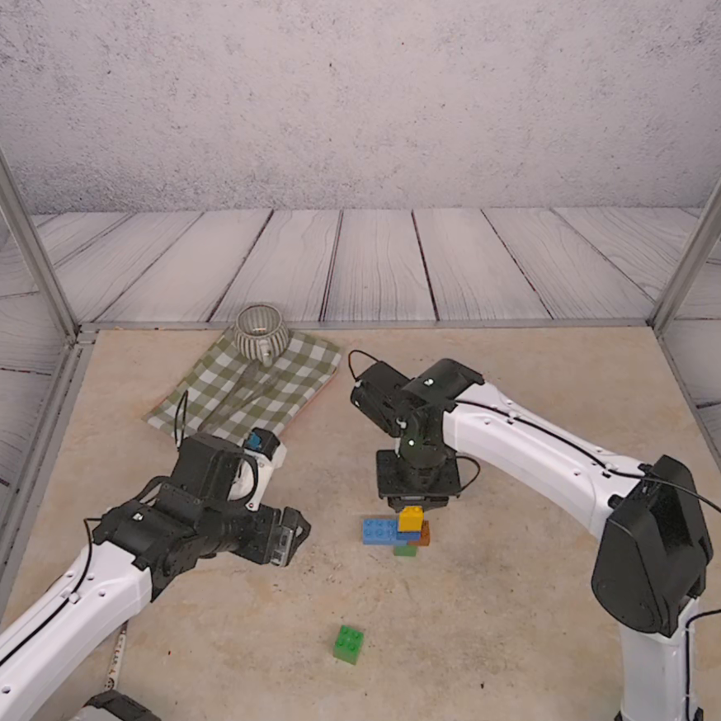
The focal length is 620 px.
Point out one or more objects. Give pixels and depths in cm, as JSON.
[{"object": "green lego brick", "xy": [348, 643], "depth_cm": 81.2}]
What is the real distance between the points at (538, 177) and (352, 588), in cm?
71.9
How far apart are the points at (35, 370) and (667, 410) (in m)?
1.146
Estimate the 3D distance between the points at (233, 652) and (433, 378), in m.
0.483
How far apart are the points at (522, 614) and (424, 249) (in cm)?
63.7
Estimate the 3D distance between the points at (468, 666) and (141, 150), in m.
0.904
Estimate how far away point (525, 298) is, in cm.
123.6
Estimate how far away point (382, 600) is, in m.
0.883
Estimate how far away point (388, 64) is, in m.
0.901
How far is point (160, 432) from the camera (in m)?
1.055
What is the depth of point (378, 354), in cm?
120.0
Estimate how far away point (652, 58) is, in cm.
89.1
